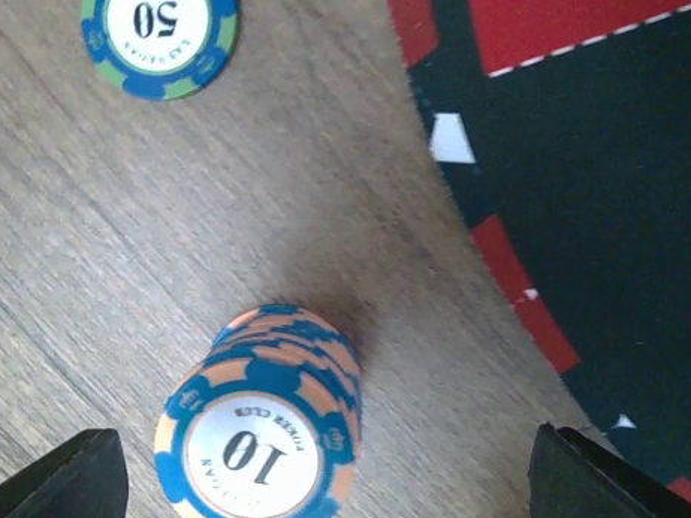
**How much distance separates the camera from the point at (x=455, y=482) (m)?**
Around 0.161 m.

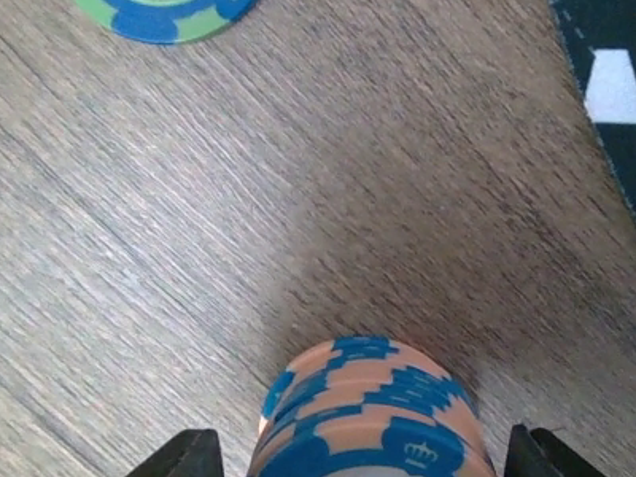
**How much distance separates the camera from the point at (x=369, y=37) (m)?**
Around 0.104 m.

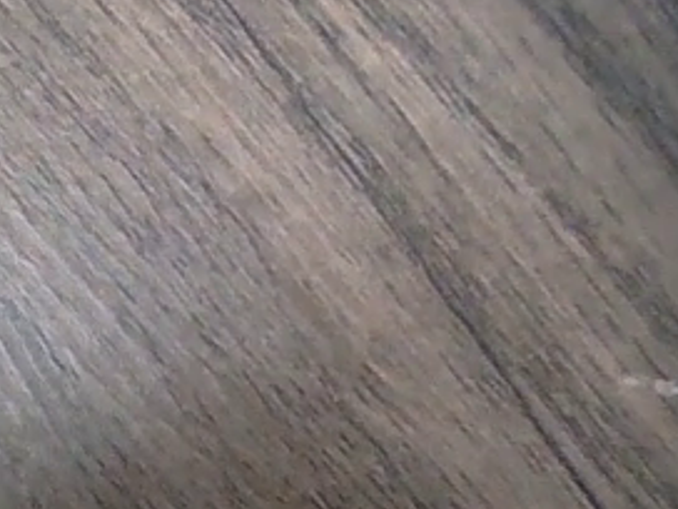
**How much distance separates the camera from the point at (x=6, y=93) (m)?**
Around 0.093 m.

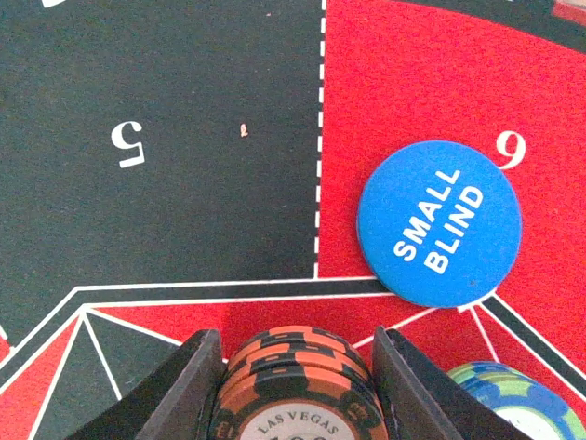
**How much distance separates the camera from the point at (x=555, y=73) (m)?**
Around 0.114 m.

